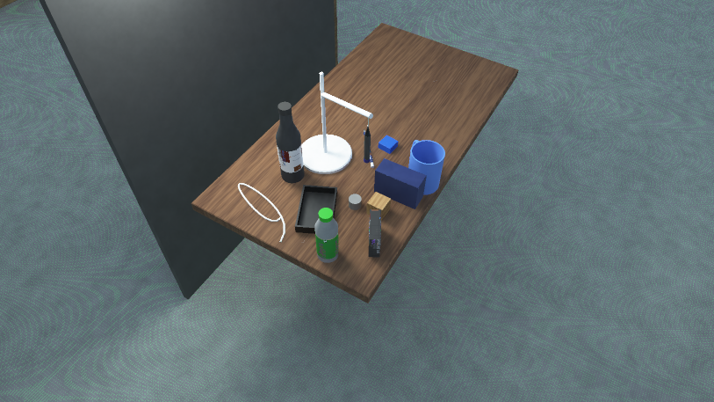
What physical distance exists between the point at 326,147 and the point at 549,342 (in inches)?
41.45

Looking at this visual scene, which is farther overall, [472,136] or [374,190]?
[472,136]

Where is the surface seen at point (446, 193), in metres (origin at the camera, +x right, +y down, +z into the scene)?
(0.382, -0.030, 2.207)

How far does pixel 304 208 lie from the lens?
1.293 m

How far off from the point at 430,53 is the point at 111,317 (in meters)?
1.418

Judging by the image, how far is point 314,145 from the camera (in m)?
1.420

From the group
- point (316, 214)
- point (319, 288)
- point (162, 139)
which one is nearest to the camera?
point (316, 214)

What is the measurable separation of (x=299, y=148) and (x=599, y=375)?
49.52 inches

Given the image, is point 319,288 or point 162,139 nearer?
point 162,139

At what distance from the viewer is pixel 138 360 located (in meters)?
1.734

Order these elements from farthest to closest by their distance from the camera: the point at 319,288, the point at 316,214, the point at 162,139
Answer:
the point at 319,288 > the point at 162,139 > the point at 316,214

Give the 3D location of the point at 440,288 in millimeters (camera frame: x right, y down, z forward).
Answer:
(308, 321, 1916)

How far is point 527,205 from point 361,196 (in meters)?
1.103

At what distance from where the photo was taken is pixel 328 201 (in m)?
1.310

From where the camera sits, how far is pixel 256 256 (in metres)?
1.997

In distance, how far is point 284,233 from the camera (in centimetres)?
124.5

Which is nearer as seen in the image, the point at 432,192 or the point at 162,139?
the point at 432,192

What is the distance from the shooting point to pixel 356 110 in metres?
1.155

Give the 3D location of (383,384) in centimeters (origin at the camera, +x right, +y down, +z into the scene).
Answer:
(8.6, 59.4, 168.7)

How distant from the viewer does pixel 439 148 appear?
1291mm

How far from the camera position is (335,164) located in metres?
1.377

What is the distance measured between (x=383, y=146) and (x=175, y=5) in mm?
624

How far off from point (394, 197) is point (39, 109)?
2056 millimetres
